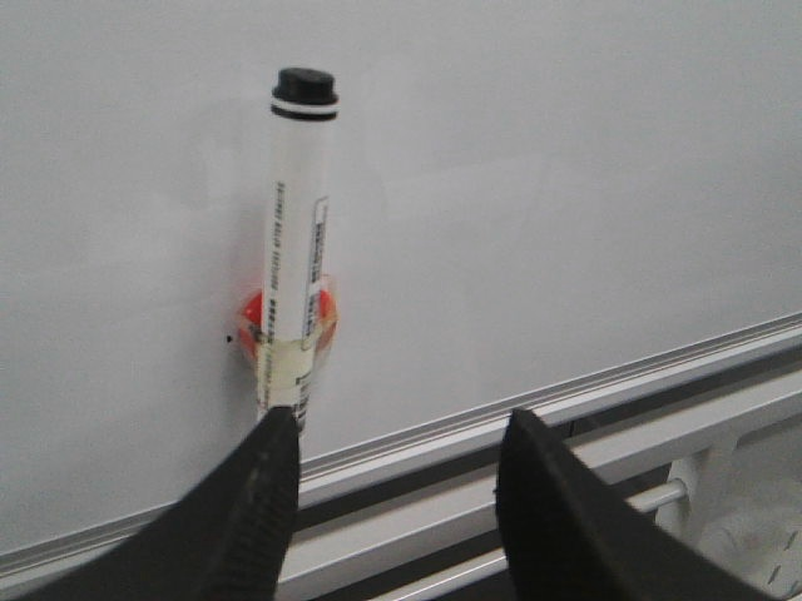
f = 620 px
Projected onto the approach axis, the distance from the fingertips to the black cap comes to 5.0 centimeters.
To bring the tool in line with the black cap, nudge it left.
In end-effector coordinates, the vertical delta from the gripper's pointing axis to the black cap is 6.2 centimeters up.
